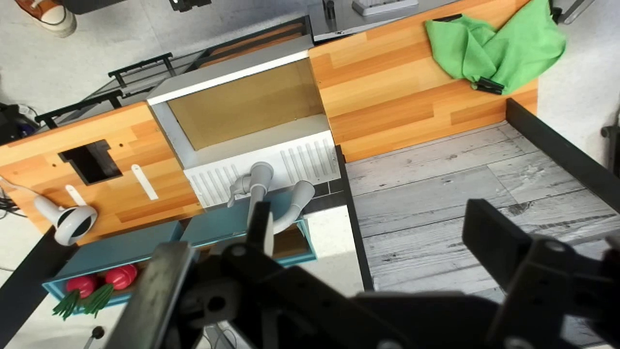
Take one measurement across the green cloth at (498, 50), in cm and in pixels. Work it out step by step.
Real size ~ 22.5 cm
Endpoints: (437, 63), (565, 38)
Size in pixels = sqrt((565 - 437)**2 + (63 - 38)**2) = 130 px
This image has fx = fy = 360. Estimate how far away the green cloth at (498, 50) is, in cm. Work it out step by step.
Distance from the camera = focal length * real size / size in pixels = 360 * 22.5 / 130 = 62.3 cm
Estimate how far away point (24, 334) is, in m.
1.914
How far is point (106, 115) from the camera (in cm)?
71.7
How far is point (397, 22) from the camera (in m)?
0.625
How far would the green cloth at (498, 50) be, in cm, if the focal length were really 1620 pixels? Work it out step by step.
Distance from the camera = focal length * real size / size in pixels = 1620 * 22.5 / 130 = 280.4 cm
